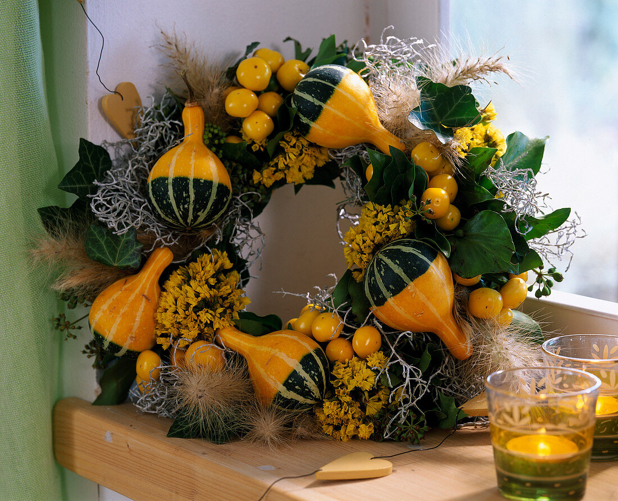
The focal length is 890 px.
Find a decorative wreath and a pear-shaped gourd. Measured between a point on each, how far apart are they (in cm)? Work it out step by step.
Decorative wreath: at (396, 245), depth: about 56.3 cm
Pear-shaped gourd: at (190, 178), depth: about 60.1 cm
Gap in the image plane: about 14.3 cm
Depth gap = 60.1 - 56.3 = 3.8 cm
Distance = sqrt(gap in the image plane^2 + depth gap^2) = sqrt(14.3^2 + 3.8^2) = 14.8 cm
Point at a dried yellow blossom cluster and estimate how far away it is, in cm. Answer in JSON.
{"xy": [198, 300], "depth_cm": 61.2}
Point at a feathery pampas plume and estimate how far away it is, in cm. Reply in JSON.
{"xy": [197, 76], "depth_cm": 64.0}
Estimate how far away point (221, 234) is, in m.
0.65
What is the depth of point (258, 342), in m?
0.60
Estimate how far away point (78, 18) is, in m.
0.63
